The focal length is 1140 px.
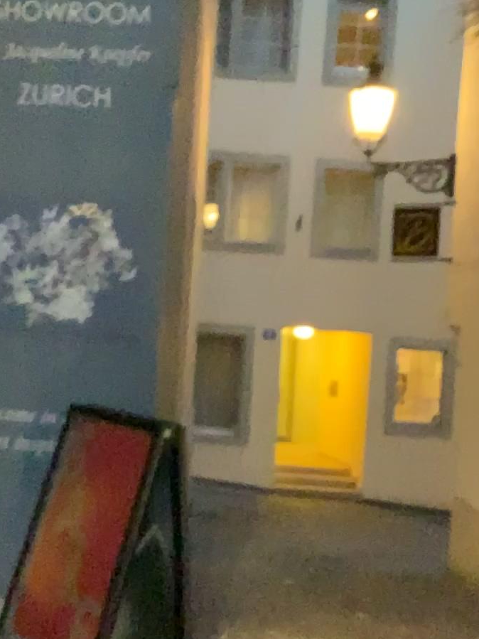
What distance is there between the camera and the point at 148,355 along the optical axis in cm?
412

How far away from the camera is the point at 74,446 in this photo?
3425 mm

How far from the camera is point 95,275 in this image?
13.6ft

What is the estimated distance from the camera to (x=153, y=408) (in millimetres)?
4077

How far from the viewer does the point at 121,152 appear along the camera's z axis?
4.15m

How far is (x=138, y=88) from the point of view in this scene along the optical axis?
4.16 meters

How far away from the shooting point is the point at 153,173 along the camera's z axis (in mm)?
4135

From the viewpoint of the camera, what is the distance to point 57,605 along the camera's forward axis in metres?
3.20
